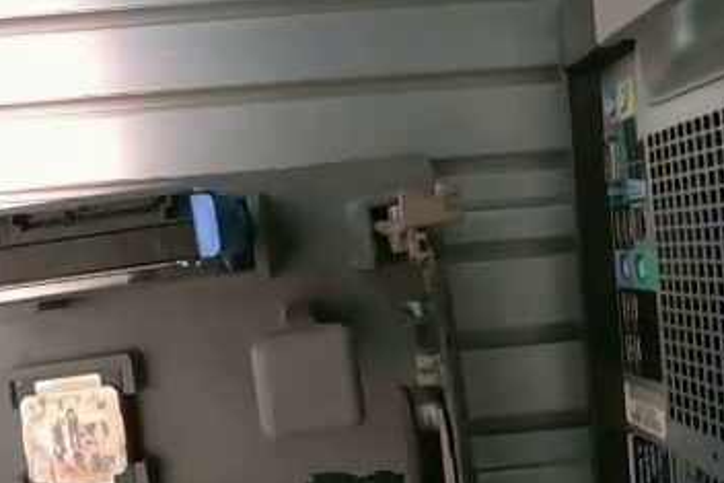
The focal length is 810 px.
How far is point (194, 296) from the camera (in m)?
0.358
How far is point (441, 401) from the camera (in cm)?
29.2
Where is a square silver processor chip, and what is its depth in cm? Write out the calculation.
Pixel: (73, 422)
Endpoints: (24, 441), (124, 426)
Size in the image = √((124 − 24)² + (441 − 426)²) = 101 px
Physical size ≈ 4.3 cm
Depth = focal length × physical size / size in the image = 810 × 4.3 / 101 = 34.5 cm
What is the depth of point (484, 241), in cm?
36.7
